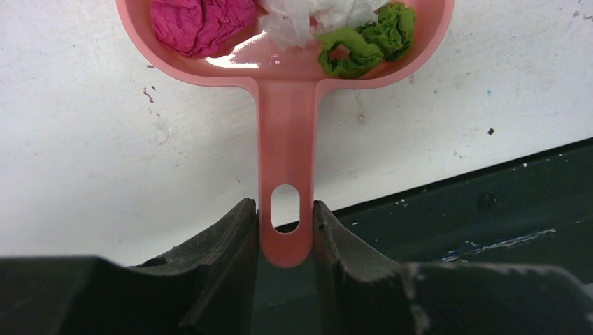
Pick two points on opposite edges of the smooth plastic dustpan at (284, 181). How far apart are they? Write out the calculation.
Physical span ≈ 10.0 cm
Edge pixels: (284, 50), (284, 266)
Span in the image = 266 − 50 = 216 px
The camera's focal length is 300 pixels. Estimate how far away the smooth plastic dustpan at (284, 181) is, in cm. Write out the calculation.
Depth = focal length × physical span / span in the image = 300 × 10.0 / 216 = 13.9 cm
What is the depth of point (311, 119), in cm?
13.0
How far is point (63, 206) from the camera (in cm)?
19.7
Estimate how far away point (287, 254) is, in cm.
13.6
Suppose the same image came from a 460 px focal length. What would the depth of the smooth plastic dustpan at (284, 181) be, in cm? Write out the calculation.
Depth = focal length × physical span / span in the image = 460 × 10.0 / 216 = 21.3 cm
